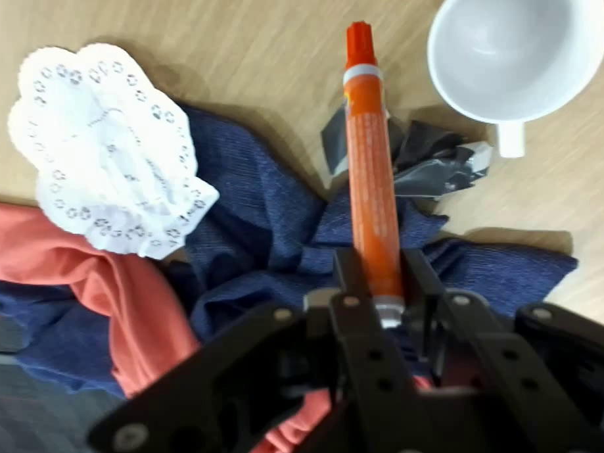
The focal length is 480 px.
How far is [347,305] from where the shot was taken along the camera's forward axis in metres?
0.13

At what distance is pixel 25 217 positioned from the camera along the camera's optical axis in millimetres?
562

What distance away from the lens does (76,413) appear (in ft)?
7.82

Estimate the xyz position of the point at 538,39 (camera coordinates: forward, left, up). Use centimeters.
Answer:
(31.7, -15.3, 12.1)

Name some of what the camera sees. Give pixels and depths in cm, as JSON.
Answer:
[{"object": "mug", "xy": [518, 52], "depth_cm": 32.9}, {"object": "orange marker", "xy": [371, 167], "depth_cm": 16.8}]

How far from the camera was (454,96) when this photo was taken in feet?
0.99

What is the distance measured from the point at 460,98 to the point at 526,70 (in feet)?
0.18

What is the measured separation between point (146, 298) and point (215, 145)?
0.18m

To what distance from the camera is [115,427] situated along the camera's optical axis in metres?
0.08

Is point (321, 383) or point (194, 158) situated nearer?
point (321, 383)

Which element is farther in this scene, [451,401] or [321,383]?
[321,383]

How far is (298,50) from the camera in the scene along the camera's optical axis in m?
0.39

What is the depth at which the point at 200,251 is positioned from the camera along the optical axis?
0.49 meters

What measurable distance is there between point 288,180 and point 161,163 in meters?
0.13

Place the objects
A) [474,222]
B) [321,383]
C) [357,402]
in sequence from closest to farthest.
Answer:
[357,402], [321,383], [474,222]

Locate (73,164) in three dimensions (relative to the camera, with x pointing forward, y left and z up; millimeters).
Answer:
(496, 237, 65)

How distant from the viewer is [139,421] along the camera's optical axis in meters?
0.09

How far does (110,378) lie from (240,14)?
0.42 metres
